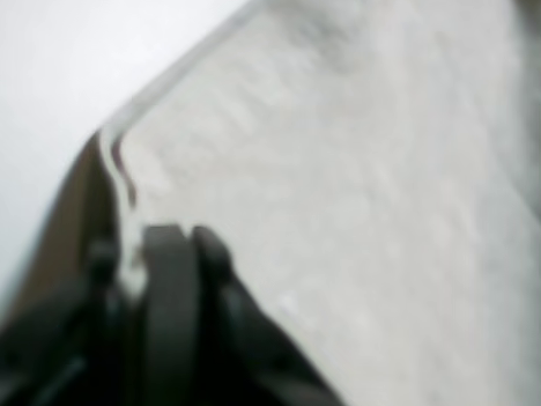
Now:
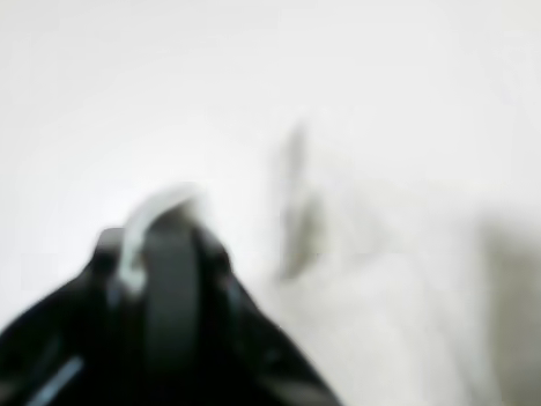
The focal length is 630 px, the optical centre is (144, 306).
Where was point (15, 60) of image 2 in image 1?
out of view
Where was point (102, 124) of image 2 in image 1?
out of view
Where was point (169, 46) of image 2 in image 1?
out of view
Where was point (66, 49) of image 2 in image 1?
out of view
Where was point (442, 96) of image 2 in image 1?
out of view
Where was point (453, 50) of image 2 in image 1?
out of view
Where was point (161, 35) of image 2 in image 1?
out of view
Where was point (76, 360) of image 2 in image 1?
on the gripper
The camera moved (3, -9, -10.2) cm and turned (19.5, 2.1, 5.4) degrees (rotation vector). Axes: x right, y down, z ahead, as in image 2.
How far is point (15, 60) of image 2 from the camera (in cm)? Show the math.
In image 1: out of view, so can't triangulate
Estimated depth ~ 30.0 cm
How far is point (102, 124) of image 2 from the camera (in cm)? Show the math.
In image 1: out of view, so can't triangulate
Estimated depth ~ 30.7 cm
